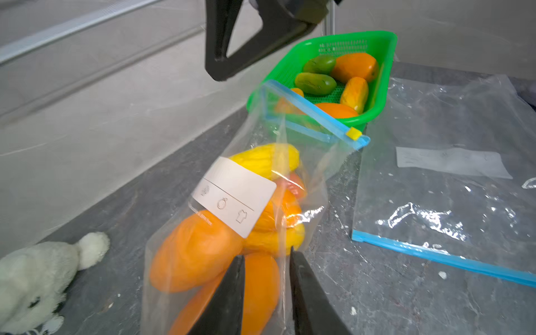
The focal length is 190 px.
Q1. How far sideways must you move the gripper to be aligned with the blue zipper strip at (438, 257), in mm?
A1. right 210 millimeters

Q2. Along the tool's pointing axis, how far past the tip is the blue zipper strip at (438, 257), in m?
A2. 0.093 meters

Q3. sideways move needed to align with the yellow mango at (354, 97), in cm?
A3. right 18.6 centimeters

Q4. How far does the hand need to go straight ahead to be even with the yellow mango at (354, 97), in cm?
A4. 35.3 centimeters

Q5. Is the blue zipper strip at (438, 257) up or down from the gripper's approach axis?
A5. down

